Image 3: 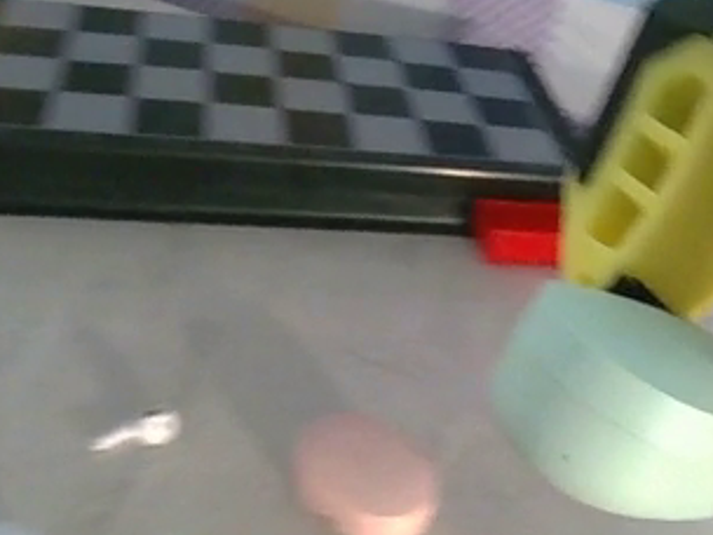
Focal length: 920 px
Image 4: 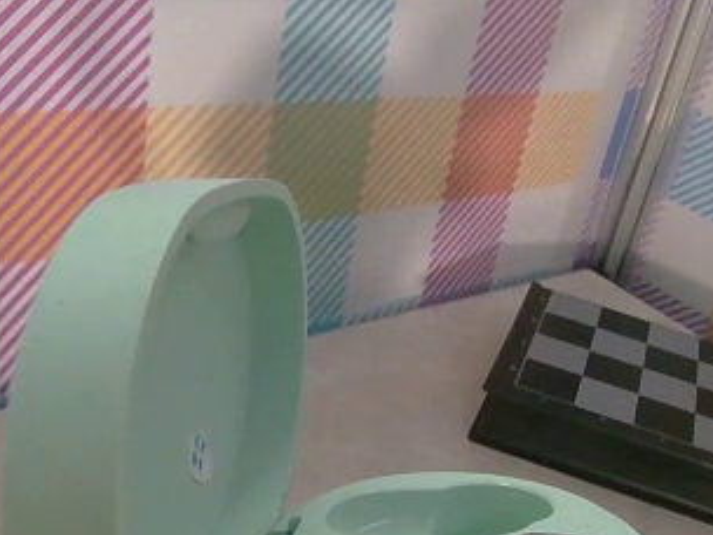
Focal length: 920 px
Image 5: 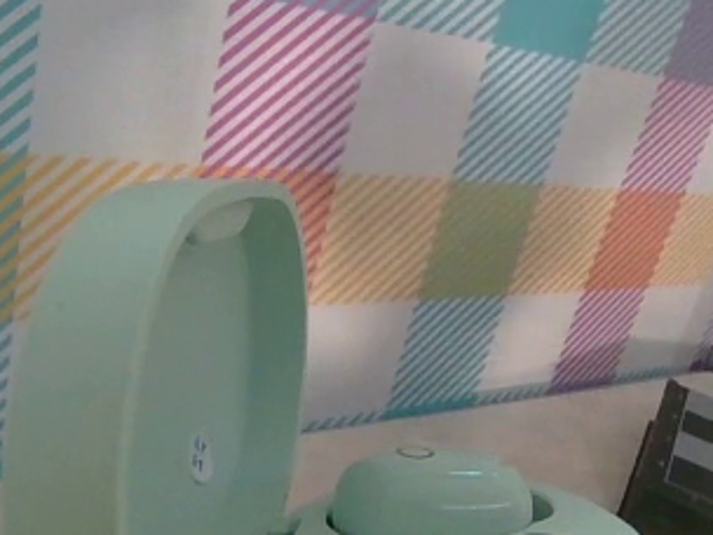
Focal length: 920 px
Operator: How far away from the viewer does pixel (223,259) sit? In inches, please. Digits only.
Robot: 3.6
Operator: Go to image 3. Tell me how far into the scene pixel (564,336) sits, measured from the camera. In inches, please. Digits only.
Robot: 5.5
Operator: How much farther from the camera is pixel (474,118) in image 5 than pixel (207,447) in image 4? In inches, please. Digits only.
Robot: 19.7
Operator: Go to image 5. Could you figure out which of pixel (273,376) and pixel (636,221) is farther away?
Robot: pixel (636,221)
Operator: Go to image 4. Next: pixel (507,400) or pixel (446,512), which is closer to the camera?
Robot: pixel (446,512)
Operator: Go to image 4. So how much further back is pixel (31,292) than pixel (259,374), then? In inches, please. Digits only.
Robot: 17.7
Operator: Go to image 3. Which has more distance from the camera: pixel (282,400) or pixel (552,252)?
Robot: pixel (552,252)
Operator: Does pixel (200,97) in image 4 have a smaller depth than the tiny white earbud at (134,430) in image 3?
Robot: no
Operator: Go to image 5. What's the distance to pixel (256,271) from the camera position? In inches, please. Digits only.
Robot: 3.9
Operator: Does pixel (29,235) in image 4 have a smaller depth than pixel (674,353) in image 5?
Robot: yes
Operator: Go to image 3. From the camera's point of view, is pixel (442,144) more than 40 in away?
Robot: no
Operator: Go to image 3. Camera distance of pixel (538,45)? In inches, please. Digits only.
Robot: 28.0
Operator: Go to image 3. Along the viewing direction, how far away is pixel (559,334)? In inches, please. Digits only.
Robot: 5.5
